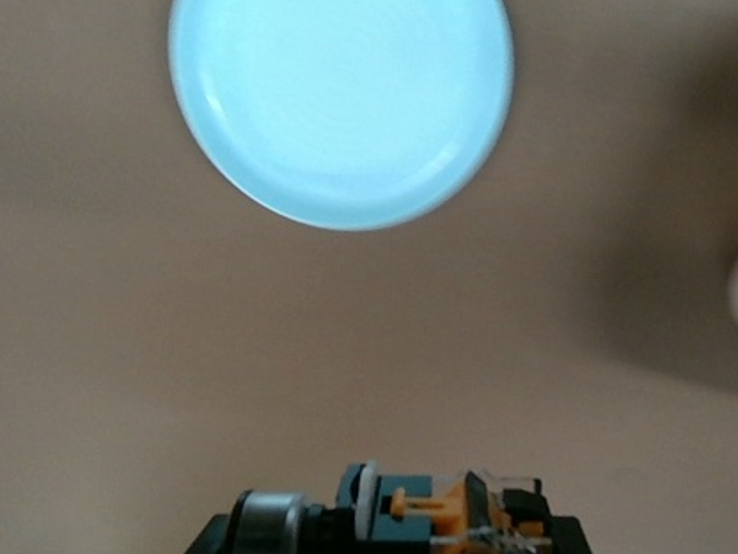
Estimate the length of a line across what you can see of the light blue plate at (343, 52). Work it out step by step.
Physical size ≈ 18.7 cm
Opposite edges: (171, 54), (511, 54)
Size in the image = 511 - 171 = 340 px
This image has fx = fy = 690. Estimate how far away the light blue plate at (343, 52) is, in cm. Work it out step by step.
Depth = focal length × physical size / size in the image = 690 × 18.7 / 340 = 38.0 cm
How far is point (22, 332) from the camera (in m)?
0.47
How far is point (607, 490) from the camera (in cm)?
56.3
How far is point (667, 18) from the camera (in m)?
0.40
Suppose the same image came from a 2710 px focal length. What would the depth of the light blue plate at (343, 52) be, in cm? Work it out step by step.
Depth = focal length × physical size / size in the image = 2710 × 18.7 / 340 = 149.1 cm
